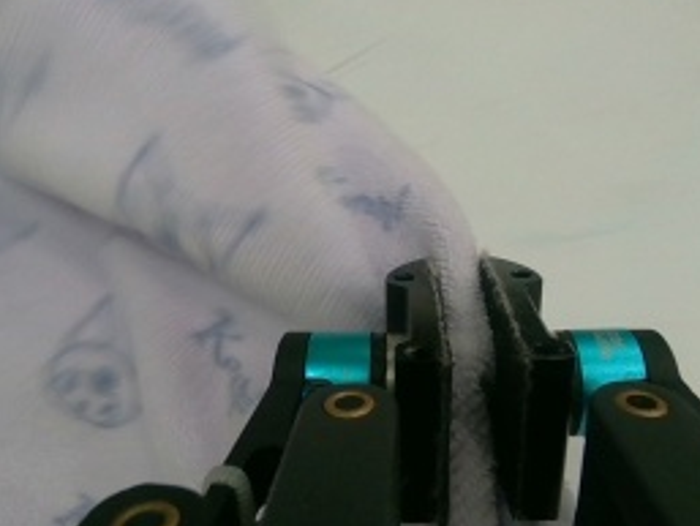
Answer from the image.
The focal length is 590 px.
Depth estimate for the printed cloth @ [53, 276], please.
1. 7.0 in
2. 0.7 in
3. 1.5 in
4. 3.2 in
1
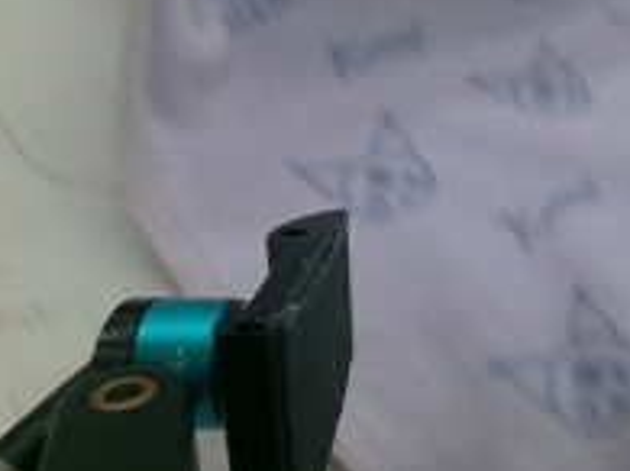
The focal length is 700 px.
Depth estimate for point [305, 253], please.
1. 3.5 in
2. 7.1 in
1
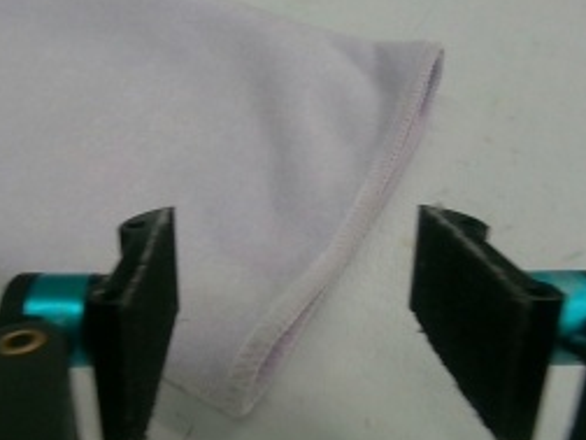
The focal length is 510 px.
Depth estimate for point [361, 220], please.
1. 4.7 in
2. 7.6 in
2
